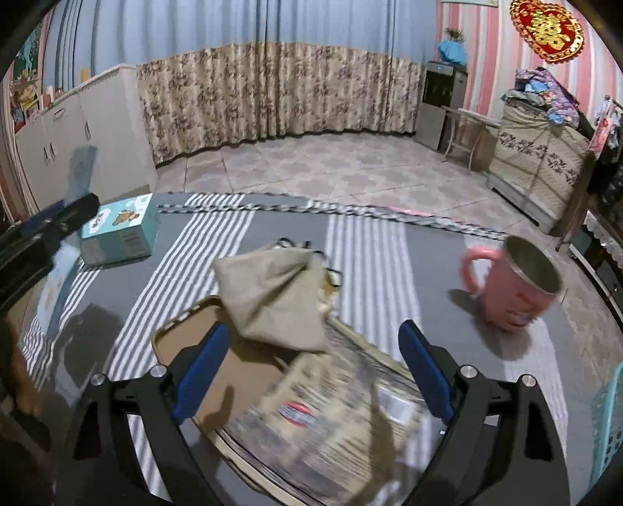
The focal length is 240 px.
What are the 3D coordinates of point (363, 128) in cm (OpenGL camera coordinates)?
(57.0, 141.6, -237.2)

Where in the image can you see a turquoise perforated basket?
(608, 424)

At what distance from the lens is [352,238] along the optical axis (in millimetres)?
260

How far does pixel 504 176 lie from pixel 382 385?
2124 mm

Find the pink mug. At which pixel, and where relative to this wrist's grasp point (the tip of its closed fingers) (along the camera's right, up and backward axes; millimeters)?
(514,288), offset (163, 10, -13)

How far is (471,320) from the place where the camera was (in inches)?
7.32

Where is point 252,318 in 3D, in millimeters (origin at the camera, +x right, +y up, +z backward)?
(-40, -42, -151)

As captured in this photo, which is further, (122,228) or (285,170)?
(285,170)

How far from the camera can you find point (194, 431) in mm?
114

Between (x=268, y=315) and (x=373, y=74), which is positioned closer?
(x=268, y=315)

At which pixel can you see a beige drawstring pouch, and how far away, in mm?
[273,300], 164 mm

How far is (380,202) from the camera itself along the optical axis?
1264mm

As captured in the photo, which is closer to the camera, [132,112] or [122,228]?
[122,228]

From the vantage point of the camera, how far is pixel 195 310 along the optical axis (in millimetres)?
183

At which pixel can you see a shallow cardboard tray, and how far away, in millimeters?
(234, 370), 151 millimeters

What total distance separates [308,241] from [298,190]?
44.74 inches

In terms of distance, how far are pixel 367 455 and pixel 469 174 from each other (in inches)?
94.24

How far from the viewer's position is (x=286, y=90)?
5.774ft

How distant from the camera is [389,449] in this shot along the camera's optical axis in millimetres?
107

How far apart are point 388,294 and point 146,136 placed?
2051mm

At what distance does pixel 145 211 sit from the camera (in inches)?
8.90
